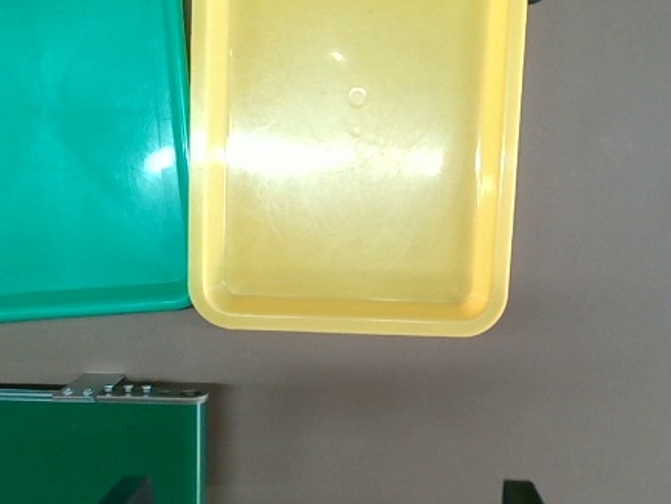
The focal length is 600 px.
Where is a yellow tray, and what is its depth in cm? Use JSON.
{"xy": [360, 37], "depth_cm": 49.6}
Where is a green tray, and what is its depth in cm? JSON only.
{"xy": [33, 79], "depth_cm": 48.7}
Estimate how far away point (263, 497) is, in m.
0.54
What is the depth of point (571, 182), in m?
0.52
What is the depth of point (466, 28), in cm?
49.9
